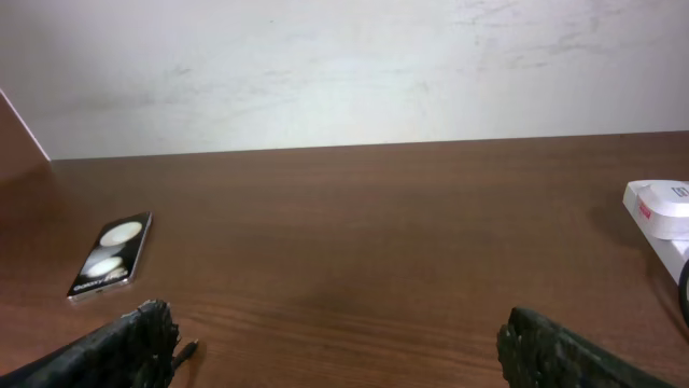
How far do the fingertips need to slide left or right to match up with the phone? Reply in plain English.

For the phone: 29 cm left.

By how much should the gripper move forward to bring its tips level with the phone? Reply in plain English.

27 cm.

